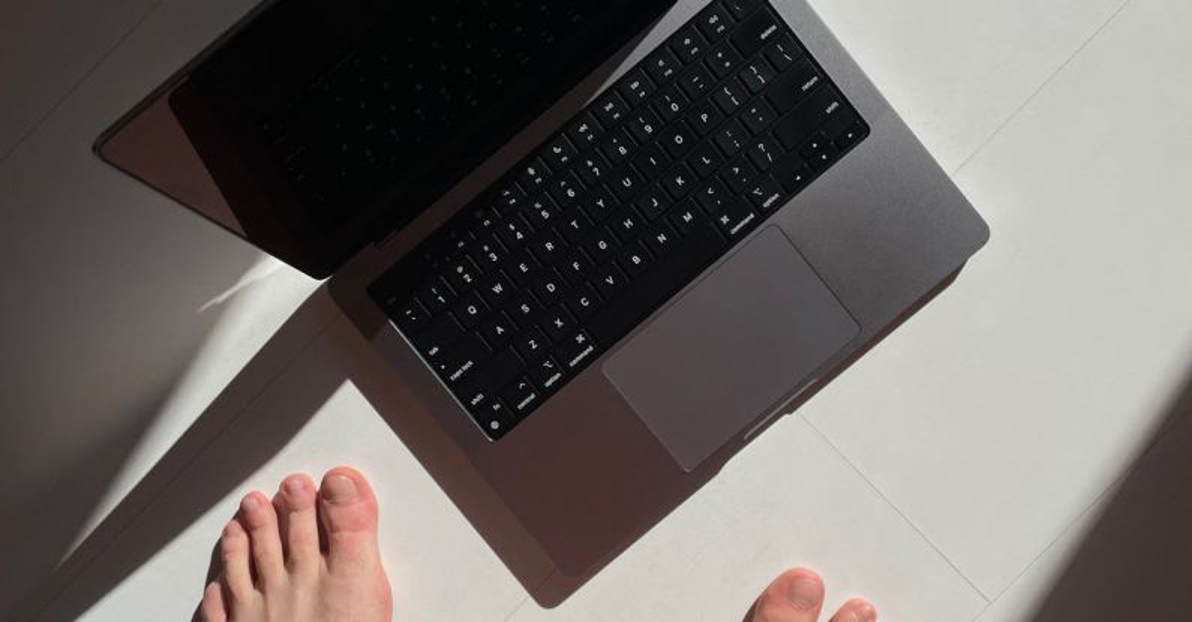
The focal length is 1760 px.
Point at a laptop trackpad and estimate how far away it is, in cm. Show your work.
Pixel: (730, 349)
Endpoints: (643, 418), (817, 278)
Size in the image = sqrt((817 - 643)**2 + (418 - 278)**2) = 223 px
Real size ~ 12.7 cm
Depth = focal length * real size / size in the image = 1760 * 12.7 / 223 = 100.2 cm
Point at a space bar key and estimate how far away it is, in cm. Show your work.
Pixel: (655, 285)
Endpoints: (596, 337), (718, 233)
Size in the image = sqrt((718 - 596)**2 + (337 - 233)**2) = 160 px
Real size ~ 9.1 cm
Depth = focal length * real size / size in the image = 1760 * 9.1 / 160 = 100.1 cm
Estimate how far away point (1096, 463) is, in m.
1.013
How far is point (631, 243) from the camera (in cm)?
97.8
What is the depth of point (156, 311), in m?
1.039
